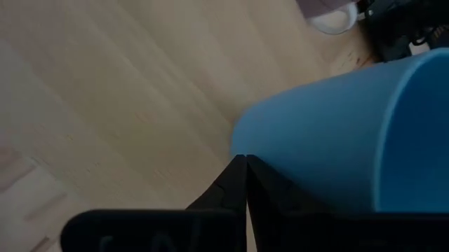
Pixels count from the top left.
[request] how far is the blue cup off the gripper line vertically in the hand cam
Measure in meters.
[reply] You need 0.03 m up.
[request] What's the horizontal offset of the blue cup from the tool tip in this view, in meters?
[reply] 0.03 m right or so.
